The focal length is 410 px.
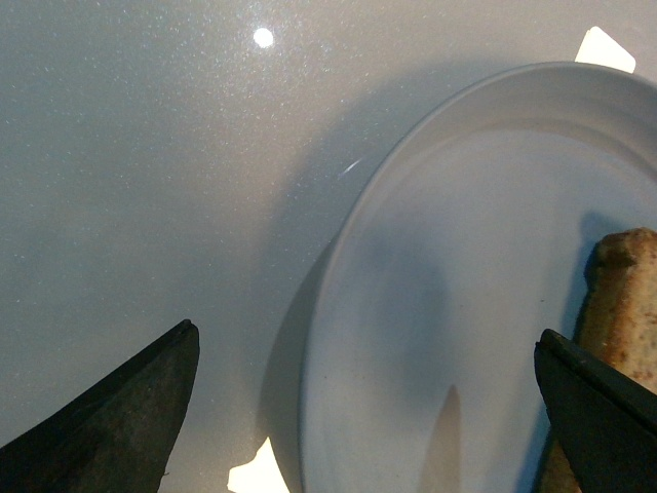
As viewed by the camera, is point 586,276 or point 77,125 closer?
point 77,125

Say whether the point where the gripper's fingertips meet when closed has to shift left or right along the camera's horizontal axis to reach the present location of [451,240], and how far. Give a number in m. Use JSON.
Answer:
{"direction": "right", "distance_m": 0.032}

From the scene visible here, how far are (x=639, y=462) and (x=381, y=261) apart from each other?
0.076 meters

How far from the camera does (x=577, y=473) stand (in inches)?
3.37

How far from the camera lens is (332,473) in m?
0.117

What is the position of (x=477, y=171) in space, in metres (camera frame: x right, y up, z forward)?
(0.051, 0.028, 0.140)

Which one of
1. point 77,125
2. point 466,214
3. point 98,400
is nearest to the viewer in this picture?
point 98,400

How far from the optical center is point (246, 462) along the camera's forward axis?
117 mm

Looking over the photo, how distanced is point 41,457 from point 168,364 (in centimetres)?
2.7

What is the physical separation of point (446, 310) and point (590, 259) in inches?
2.60

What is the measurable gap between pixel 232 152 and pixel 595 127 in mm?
132

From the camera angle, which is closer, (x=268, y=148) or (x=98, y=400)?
(x=98, y=400)

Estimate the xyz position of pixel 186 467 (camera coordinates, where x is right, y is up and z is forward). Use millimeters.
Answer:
(-40, -61, 114)

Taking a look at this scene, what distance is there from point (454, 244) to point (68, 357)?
11.8 centimetres

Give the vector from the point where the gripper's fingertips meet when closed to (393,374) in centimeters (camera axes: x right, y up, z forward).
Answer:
(1.1, -1.6, 2.4)

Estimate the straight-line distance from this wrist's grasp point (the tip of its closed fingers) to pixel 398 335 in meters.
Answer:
0.029

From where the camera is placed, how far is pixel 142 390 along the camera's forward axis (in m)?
0.075

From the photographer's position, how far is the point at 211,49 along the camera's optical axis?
0.124 meters

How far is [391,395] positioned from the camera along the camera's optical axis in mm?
125

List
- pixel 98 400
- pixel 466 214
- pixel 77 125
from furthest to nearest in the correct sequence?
pixel 466 214 > pixel 77 125 > pixel 98 400

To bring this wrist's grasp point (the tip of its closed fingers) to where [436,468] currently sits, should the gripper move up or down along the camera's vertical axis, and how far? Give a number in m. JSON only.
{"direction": "down", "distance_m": 0.047}

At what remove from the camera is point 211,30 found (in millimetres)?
125

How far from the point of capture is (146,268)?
0.115m

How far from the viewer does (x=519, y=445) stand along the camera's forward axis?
13.8cm

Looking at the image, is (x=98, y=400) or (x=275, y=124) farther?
(x=275, y=124)

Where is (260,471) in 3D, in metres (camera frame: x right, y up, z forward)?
(-0.020, -0.064, 0.118)
